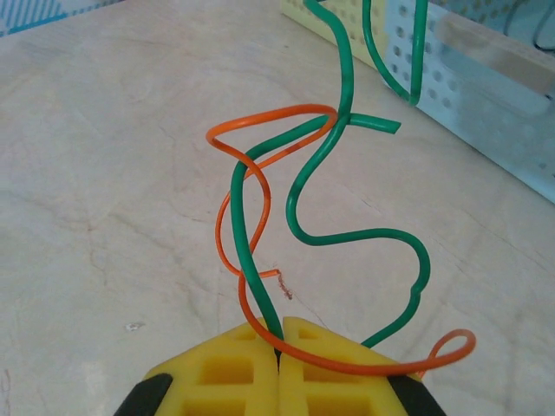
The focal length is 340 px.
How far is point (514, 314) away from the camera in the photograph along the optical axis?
18.0 centimetres

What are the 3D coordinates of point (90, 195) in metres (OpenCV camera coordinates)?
(-0.145, -0.011, 0.268)

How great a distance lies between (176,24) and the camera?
443mm

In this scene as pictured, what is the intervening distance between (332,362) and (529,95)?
20.4 centimetres

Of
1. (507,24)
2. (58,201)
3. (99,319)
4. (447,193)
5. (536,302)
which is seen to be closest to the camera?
(536,302)

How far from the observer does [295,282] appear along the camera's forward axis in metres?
0.20

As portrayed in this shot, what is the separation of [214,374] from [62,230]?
22.8 centimetres

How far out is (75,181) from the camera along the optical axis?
280 mm

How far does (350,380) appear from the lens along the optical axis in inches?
2.53

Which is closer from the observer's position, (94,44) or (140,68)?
(140,68)

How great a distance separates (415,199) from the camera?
0.762 ft

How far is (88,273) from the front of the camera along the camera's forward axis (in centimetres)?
22.4

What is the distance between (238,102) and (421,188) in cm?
18.3

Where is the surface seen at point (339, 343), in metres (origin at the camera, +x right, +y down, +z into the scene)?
(0.015, 0.030, 0.075)

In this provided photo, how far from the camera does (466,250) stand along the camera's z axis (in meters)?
0.20

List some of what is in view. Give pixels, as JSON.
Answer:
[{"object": "orange cable", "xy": [218, 224]}, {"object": "green cable", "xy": [347, 234]}]

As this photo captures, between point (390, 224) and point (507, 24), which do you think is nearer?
point (390, 224)

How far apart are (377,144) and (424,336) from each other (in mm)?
149
